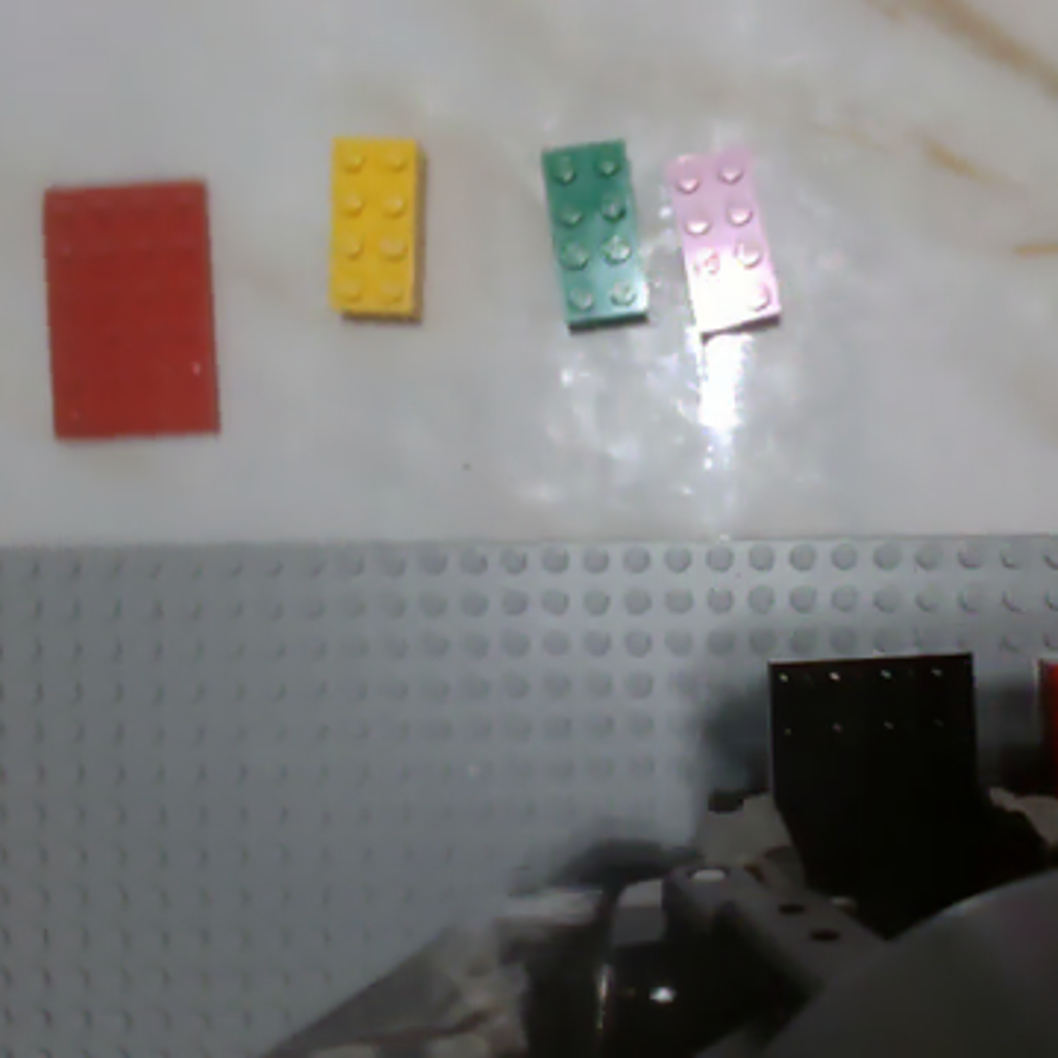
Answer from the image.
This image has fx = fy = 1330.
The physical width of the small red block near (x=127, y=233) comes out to 1.3 in.
